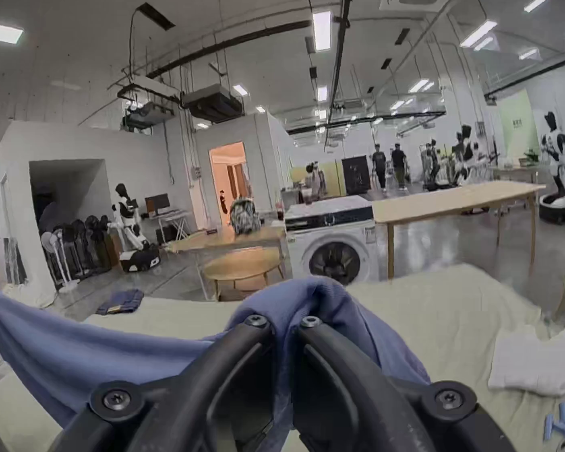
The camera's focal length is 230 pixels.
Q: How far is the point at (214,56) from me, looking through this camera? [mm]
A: Looks like 5559 mm.
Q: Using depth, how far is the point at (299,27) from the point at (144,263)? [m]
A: Roughly 4.964 m in a straight line.
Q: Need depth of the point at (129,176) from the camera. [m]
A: I'd say 4.762 m.
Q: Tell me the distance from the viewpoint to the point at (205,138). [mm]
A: Roughly 6422 mm.
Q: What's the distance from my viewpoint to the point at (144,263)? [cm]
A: It's 343.5 cm away.
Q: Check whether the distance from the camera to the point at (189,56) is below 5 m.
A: yes
